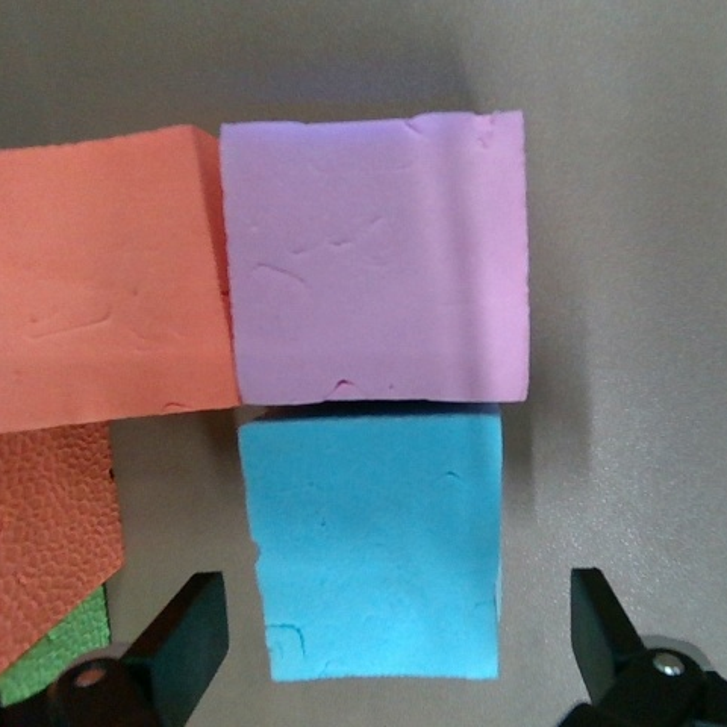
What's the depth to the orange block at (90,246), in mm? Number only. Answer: 126
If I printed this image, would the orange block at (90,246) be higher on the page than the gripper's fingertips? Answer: yes
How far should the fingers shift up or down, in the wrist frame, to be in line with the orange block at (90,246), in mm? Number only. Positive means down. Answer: -89
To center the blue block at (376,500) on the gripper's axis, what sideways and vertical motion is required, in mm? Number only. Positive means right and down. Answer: -3, -34
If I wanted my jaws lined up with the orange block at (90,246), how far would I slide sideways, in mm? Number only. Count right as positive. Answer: -65
